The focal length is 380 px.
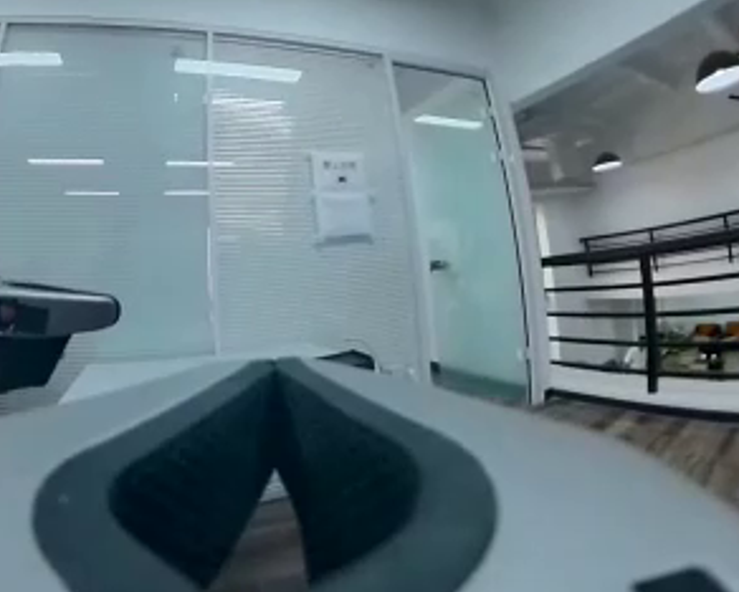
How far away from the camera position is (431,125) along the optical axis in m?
2.38

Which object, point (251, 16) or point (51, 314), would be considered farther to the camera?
point (251, 16)

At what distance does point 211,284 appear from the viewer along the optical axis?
1.65 metres

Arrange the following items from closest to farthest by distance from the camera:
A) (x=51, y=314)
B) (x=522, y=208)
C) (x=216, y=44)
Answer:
(x=51, y=314) < (x=216, y=44) < (x=522, y=208)

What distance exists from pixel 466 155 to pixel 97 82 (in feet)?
7.68

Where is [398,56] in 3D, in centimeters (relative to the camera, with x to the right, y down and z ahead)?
(25.6, -149.3, 215.4)

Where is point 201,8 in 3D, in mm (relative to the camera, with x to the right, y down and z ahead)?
(-857, -1514, 1500)

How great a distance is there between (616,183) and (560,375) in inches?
182.61

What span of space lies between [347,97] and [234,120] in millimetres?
706

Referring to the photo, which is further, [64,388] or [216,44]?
[216,44]

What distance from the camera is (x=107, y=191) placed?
1372 mm

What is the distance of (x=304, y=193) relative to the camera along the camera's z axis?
1865mm

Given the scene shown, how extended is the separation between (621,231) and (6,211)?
7719mm

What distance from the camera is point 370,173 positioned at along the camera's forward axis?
2065mm

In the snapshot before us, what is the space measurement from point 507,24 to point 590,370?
2.67 m

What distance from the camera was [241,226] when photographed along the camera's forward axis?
170.7 centimetres

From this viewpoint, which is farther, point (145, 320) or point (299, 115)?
point (299, 115)

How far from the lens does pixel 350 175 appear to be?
1992 millimetres

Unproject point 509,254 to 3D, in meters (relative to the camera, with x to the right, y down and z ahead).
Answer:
(0.994, -0.259, 2.751)

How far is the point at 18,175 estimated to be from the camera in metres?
1.15

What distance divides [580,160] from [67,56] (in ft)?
21.90

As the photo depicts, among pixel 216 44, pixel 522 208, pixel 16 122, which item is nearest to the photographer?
pixel 16 122

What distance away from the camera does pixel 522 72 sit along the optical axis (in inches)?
99.22
